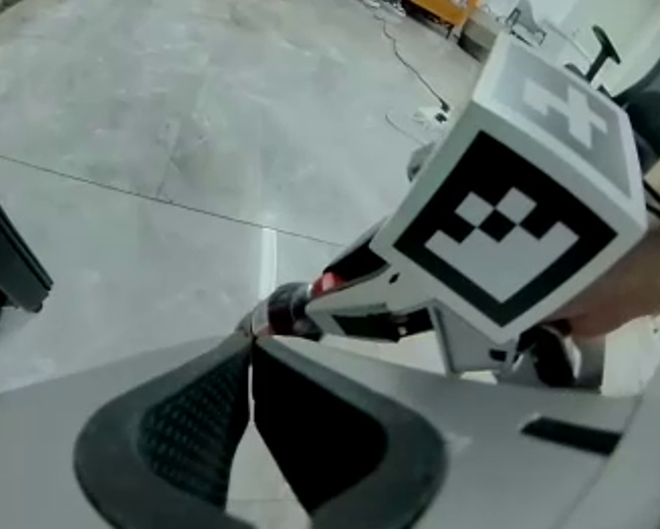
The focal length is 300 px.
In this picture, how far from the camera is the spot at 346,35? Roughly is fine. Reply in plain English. The spot at 346,35 has a depth from the camera of 1.22 m.
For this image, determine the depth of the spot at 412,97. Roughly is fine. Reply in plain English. Relative to the camera, the spot at 412,97 sits at a depth of 1.14 m.
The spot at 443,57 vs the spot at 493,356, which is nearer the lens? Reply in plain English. The nearer to the camera, of the spot at 443,57 and the spot at 493,356, is the spot at 493,356.
